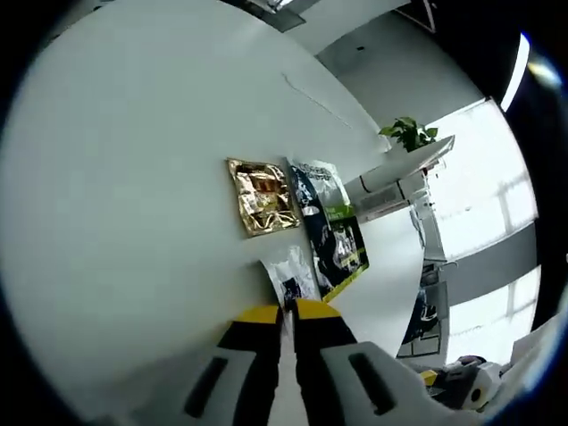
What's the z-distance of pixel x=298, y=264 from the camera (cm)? roughly 15.6 cm
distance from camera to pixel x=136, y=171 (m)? roughly 0.091 m
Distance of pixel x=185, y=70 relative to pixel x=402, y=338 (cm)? roughly 63.5 cm
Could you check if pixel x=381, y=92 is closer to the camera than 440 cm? yep
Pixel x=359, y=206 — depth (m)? roughly 0.255 m
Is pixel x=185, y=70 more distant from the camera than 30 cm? nope
